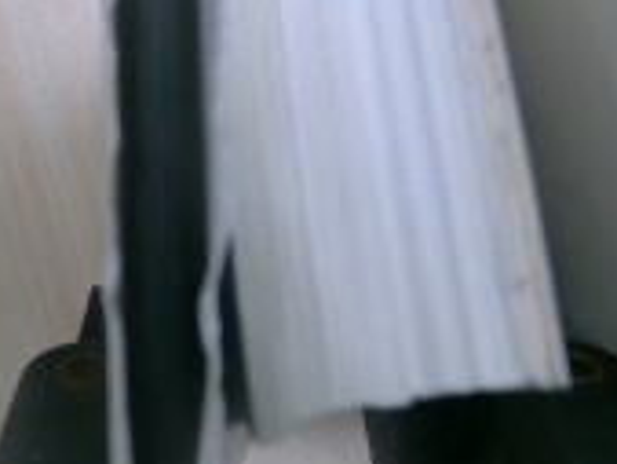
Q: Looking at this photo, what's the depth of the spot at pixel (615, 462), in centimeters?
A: 6.6 centimeters
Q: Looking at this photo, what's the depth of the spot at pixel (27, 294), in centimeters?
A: 22.2 centimeters
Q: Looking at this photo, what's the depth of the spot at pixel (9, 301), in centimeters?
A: 21.9 centimeters
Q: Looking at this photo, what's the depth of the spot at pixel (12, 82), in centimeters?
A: 23.1 centimeters
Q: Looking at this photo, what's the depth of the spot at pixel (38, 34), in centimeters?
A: 23.7 centimeters
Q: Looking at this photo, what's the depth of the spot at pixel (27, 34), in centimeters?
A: 23.6 centimeters
